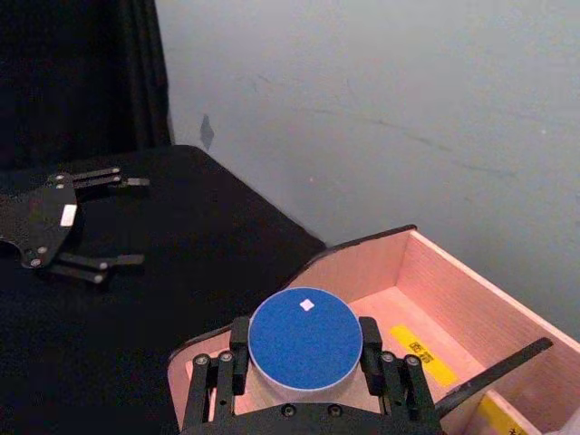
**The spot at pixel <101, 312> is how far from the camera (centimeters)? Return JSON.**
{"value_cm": 36.3}

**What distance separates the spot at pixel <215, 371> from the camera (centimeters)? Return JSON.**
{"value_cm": 13.3}

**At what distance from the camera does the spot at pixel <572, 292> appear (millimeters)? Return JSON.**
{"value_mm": 251}

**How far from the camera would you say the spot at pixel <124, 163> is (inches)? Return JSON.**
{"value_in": 27.2}

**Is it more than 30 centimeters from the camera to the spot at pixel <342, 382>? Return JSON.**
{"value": false}

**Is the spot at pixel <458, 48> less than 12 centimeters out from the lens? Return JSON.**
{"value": false}

